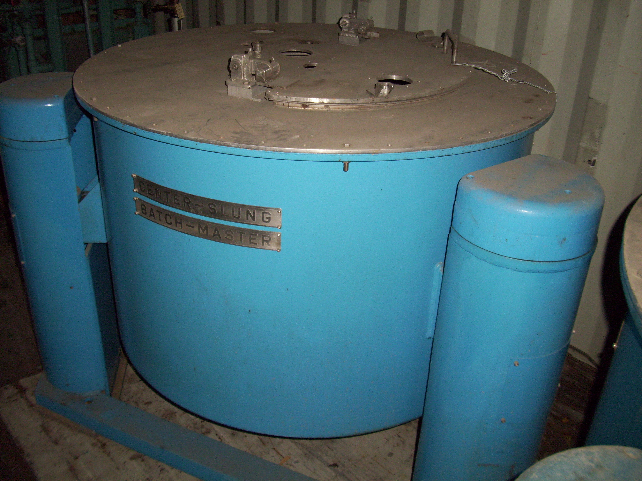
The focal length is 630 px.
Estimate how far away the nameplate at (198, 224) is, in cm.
136.1
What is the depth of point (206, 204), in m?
1.32
